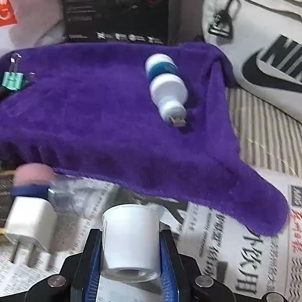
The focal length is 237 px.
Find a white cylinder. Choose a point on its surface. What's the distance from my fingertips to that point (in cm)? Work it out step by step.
Where the fingertips would meet: pixel (132, 241), depth ≈ 12.9 cm
White cylinder: pixel (130, 241), depth ≈ 10.2 cm
Ahead = object depth - fingertip depth = 10.2 - 12.9 = -2.7 cm
Right of the fingertips ≈ -0.1 cm
Down from the fingertips ≈ -0.8 cm
Distance = sqrt(ahead^2 + right^2 + down^2) = sqrt((-2.7)^2 + (-0.1)^2 + (-0.8)^2) = 2.8 cm
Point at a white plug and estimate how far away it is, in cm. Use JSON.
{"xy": [30, 222], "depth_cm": 13.6}
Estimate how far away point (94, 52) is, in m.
0.302
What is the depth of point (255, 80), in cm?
24.2
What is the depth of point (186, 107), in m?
0.236
